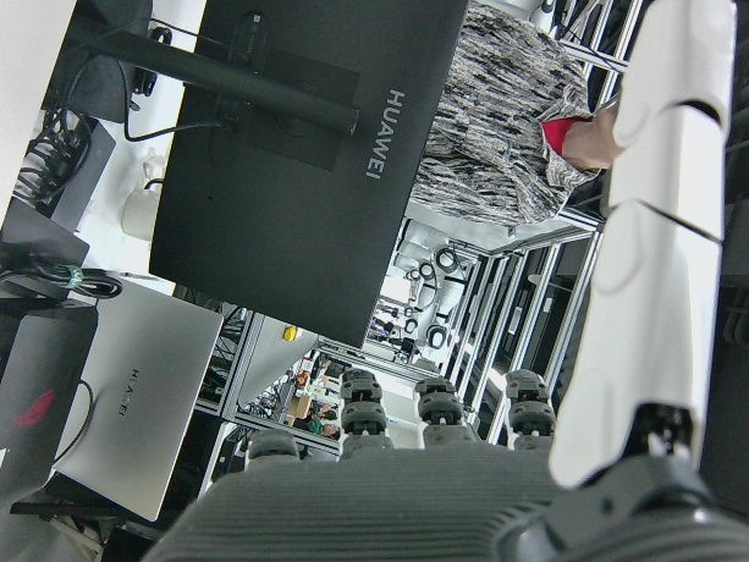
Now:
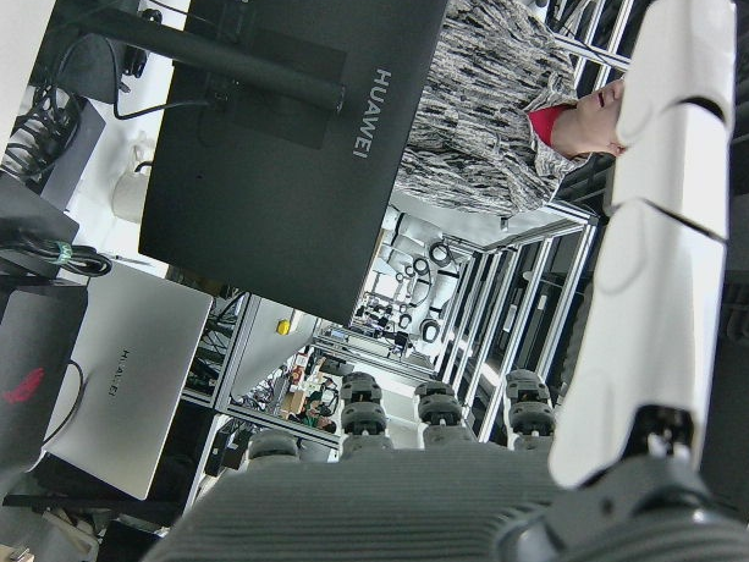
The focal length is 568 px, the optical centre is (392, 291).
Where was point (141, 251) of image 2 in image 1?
[151, 270]
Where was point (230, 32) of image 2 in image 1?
[241, 52]
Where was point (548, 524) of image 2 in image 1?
on the gripper
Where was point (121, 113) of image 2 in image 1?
[131, 133]
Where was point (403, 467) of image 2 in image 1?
on the gripper
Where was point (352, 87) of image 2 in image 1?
[365, 108]
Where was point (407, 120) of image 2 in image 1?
[420, 140]
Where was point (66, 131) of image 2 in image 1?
[77, 153]
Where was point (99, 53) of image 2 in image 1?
[109, 74]
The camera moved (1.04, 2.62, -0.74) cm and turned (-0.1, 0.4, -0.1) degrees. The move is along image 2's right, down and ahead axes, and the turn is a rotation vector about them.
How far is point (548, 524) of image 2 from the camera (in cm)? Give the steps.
Match in image 1: it moves with the camera, so can't triangulate
Depth by eye ≈ 8.7 cm
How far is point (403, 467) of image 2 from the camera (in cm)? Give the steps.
Match in image 1: it moves with the camera, so can't triangulate
Depth by eye ≈ 11.2 cm
